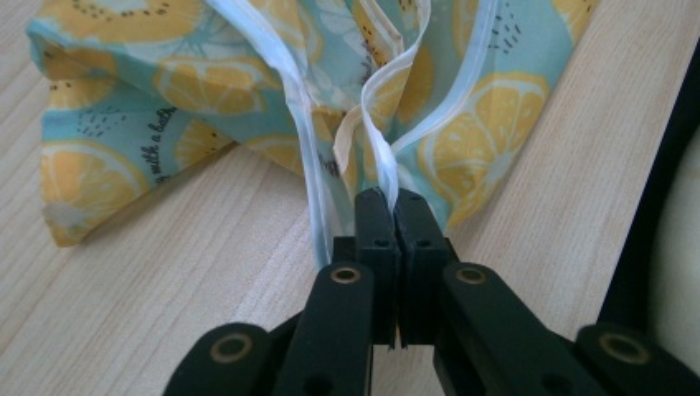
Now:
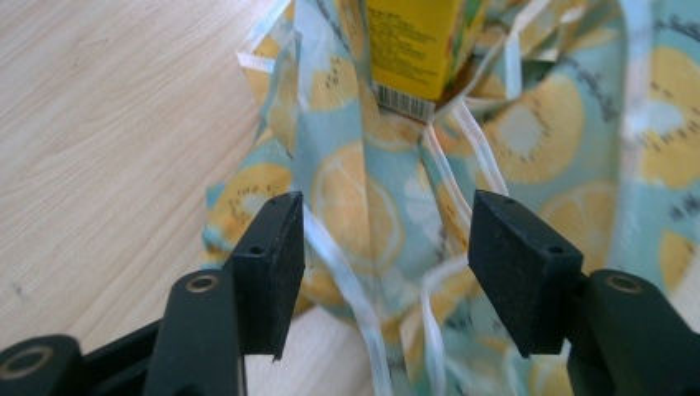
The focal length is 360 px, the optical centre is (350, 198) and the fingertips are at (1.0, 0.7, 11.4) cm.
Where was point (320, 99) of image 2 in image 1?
out of view
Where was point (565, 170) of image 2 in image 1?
out of view
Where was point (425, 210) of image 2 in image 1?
[342, 23]
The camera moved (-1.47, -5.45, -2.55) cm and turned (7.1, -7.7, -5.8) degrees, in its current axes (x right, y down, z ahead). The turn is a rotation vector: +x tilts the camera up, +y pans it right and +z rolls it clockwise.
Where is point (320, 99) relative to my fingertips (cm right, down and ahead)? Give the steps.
In image 1: out of view, so can't triangulate
Depth: about 14.1 cm
Right of the camera = (x - centre x) * depth / focal length = (320 - 350) * 14.1 / 360 = -1.2 cm
Down from the camera = (y - centre y) * depth / focal length = (99 - 198) * 14.1 / 360 = -3.9 cm
Offset = (right, down, depth) - fingertips = (-1.2, -3.9, 14.1) - (1.0, 0.7, 11.4) = (-2.2, -4.6, 2.7) cm
Is that point where the fingertips would close? no
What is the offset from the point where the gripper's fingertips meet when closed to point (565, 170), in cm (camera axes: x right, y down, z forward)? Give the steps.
In image 1: out of view, so can't triangulate
Depth: about 13.6 cm
Right of the camera = (x - centre x) * depth / focal length = (565 - 350) * 13.6 / 360 = 8.1 cm
Down from the camera = (y - centre y) * depth / focal length = (170 - 198) * 13.6 / 360 = -1.1 cm
Offset = (right, down, depth) - fingertips = (8.1, -1.1, 13.6) - (1.0, 0.7, 11.4) = (7.1, -1.8, 2.2) cm
Is that point where the fingertips would close? no
